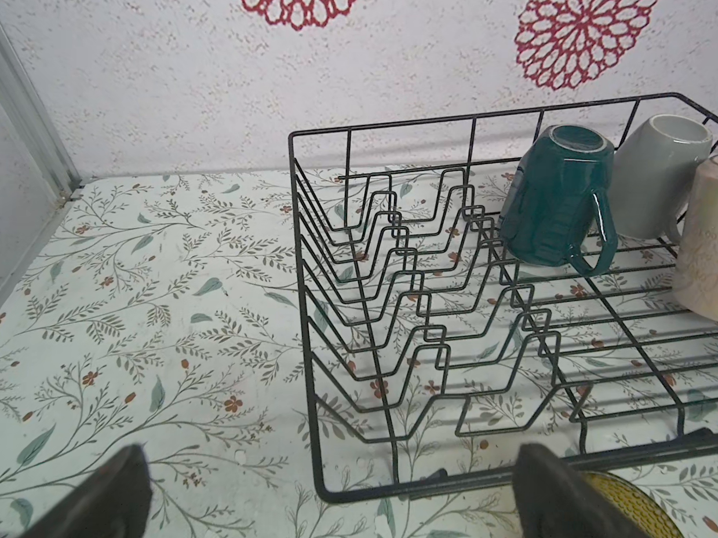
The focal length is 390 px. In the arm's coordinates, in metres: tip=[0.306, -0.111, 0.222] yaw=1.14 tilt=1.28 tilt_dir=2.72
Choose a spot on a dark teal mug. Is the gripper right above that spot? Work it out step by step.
Dark teal mug: at (554, 202)
Going straight down, the gripper lands: below the picture
Offset right in the picture ≈ 0.189 m
Offset up in the picture ≈ 0.247 m
Picture right, in the arm's axes = (cos(yaw), sin(yaw)) = (cos(1.14), sin(1.14)) = (0.418, 0.909)
Picture up, in the arm's axes = (-sin(yaw), cos(yaw)) = (-0.909, 0.418)
Move = offset right · picture right + offset up · picture up = 0.189 · (0.418, 0.909) + 0.247 · (-0.909, 0.418) = (-0.146, 0.275) m
Target = tip + move = (0.306, -0.111) + (-0.146, 0.275) = (0.160, 0.164) m
Length of the move = √((-0.146)² + 0.275²) = 0.311 m
Lined up (within 0.02 m)? 0.311 ≥ 0.02, so no
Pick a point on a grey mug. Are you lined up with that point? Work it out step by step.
Grey mug: at (656, 171)
Going straight down, the gripper lands: below the picture
Offset right in the picture ≈ 0.295 m
Offset up in the picture ≈ 0.278 m
Picture right, in the arm's axes = (cos(yaw), sin(yaw)) = (cos(1.14), sin(1.14)) = (0.418, 0.909)
Picture up, in the arm's axes = (-sin(yaw), cos(yaw)) = (-0.909, 0.418)
Move = offset right · picture right + offset up · picture up = 0.295 · (0.418, 0.909) + 0.278 · (-0.909, 0.418) = (-0.129, 0.384) m
Target = tip + move = (0.306, -0.111) + (-0.129, 0.384) = (0.177, 0.273) m
Length of the move = √((-0.129)² + 0.384²) = 0.405 m
Lined up (within 0.02 m)? 0.405 ≥ 0.02, so no
